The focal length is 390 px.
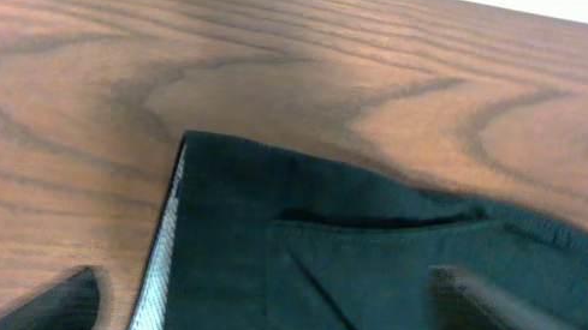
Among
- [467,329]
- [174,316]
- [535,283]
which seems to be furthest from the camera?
[535,283]

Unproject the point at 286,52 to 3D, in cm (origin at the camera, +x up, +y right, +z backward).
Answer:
(6.7, -0.5, -22.9)

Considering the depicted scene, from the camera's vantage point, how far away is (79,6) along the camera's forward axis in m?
0.200

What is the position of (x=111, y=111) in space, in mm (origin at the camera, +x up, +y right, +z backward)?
(28, -94, -193)

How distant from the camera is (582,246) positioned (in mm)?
255

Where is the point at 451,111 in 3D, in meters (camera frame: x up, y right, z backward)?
(0.035, 0.099, -0.253)

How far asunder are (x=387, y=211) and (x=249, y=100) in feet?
0.327

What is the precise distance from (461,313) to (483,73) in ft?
0.733

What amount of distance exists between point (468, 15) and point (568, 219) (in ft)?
0.490

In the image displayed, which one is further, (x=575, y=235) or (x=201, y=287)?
(x=575, y=235)

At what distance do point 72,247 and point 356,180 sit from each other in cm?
14.8

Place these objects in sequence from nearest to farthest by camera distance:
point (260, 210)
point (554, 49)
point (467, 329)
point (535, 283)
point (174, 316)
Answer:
point (467, 329) → point (174, 316) → point (260, 210) → point (535, 283) → point (554, 49)

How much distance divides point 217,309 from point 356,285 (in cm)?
7.4

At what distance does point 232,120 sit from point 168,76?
4.2cm

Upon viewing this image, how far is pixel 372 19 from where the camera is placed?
0.827 ft

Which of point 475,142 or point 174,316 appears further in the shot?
point 475,142

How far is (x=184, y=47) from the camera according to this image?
0.212 meters

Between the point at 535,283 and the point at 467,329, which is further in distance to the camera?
the point at 535,283

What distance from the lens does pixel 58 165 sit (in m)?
0.180

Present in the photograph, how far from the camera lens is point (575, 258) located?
0.830 feet

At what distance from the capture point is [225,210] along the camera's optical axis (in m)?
0.201

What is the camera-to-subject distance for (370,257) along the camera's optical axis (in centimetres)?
21.7

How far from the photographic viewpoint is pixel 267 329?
7.66 inches
